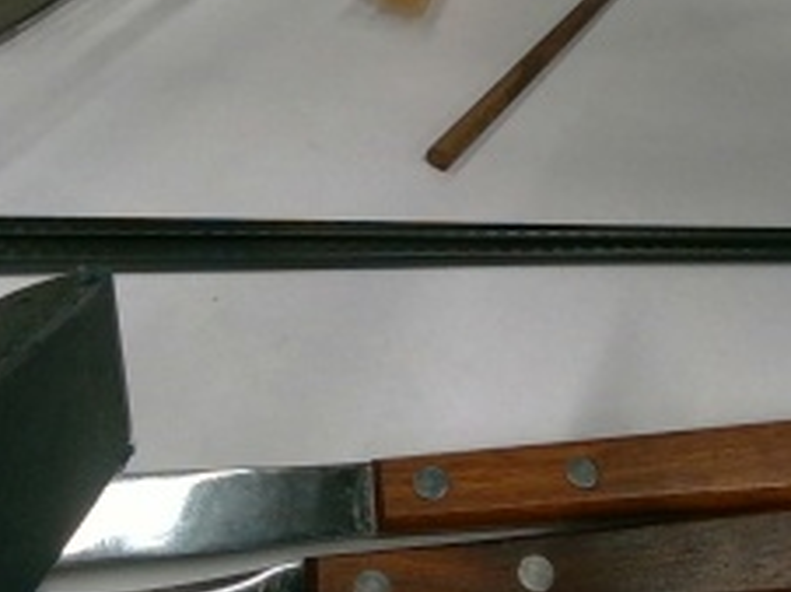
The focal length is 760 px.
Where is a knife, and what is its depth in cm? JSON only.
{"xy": [789, 464], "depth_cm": 13.8}
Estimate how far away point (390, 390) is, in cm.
15.2
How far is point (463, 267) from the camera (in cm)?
17.4
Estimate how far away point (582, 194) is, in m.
0.195
